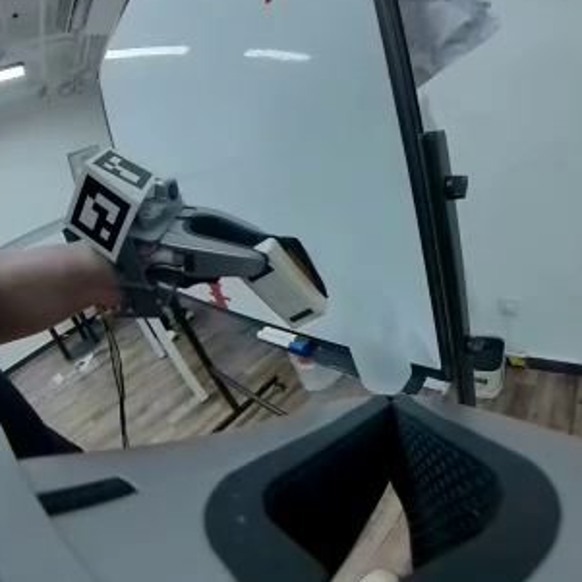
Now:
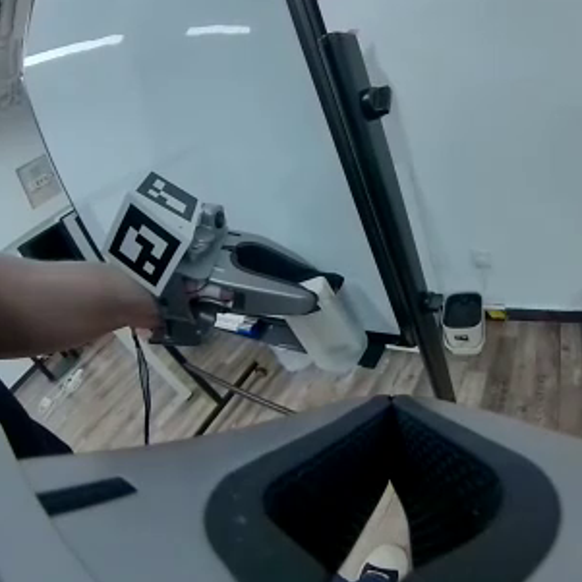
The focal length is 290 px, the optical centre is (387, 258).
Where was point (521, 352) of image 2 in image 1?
[537, 401]
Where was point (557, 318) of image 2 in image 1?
[577, 371]
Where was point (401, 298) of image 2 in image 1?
[448, 340]
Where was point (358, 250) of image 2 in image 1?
[416, 297]
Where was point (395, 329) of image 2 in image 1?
[437, 365]
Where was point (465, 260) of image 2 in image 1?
[492, 306]
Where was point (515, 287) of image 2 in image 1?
[540, 338]
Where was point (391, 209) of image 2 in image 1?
[454, 269]
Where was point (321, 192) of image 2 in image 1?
[397, 246]
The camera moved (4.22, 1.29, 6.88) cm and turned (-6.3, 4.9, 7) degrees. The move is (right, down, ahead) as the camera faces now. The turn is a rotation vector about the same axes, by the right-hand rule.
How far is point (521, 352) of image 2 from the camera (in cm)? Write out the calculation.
Same point in image 1: (537, 401)
Lens distortion: too large to triangulate
Estimated depth ≈ 123.4 cm
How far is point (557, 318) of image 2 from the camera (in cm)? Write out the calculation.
Same point in image 1: (577, 371)
Lens distortion: too large to triangulate
Estimated depth ≈ 128.2 cm
